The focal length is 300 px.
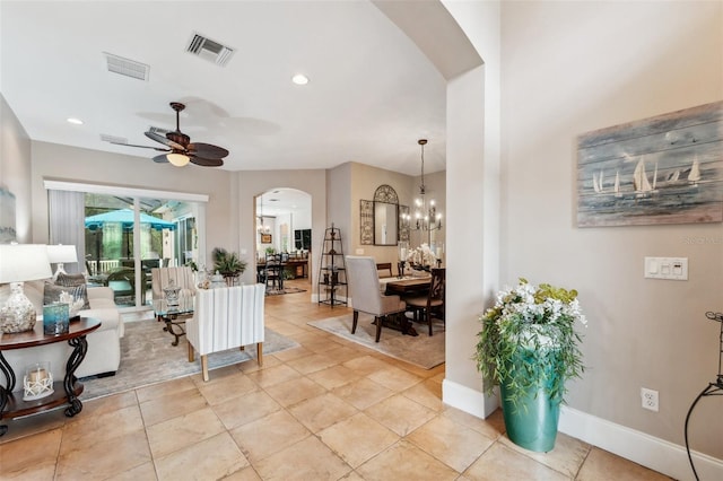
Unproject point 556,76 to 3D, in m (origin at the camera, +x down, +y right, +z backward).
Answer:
(-1.12, 1.33, -2.02)

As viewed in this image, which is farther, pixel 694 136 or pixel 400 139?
pixel 400 139

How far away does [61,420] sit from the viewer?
2.22m

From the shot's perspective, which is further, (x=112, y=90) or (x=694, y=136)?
(x=112, y=90)

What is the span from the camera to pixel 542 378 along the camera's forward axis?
1.74 metres

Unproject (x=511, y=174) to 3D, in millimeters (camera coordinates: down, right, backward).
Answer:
(-499, 1131, -2244)

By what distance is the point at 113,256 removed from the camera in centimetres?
575

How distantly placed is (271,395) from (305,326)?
2130 mm

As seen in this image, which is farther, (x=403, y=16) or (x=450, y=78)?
(x=450, y=78)

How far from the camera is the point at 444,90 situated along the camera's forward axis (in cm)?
334

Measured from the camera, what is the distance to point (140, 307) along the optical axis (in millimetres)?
5848

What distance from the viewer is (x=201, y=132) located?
460 cm

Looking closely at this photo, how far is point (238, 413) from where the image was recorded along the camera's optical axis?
2281mm

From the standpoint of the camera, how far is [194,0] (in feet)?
6.83

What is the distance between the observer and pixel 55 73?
2.96m

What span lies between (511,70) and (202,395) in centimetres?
364

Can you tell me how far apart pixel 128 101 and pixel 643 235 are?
503 cm

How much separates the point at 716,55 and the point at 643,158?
0.54 meters

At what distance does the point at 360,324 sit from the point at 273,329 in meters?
1.35

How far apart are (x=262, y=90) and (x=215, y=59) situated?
0.65m

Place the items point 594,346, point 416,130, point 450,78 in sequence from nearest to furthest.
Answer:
point 594,346
point 450,78
point 416,130

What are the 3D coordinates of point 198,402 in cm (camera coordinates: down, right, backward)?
(134, -135, -246)

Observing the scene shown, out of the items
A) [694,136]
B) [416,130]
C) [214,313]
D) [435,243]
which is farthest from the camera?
[435,243]
